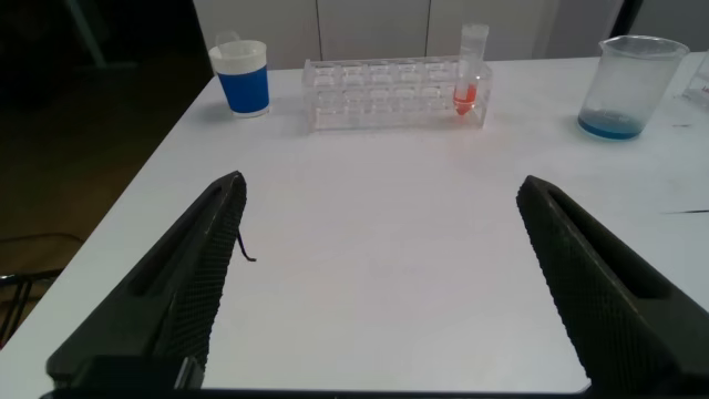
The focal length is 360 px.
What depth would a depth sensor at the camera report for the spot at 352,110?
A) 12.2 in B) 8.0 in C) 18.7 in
C
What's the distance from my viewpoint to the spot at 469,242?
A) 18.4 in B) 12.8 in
B
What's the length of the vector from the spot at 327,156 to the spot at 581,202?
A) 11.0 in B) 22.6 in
A
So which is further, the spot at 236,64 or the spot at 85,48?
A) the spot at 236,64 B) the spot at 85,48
B
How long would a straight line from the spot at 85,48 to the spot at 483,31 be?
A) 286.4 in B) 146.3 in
B
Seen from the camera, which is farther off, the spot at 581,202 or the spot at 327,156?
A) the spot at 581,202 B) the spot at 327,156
B
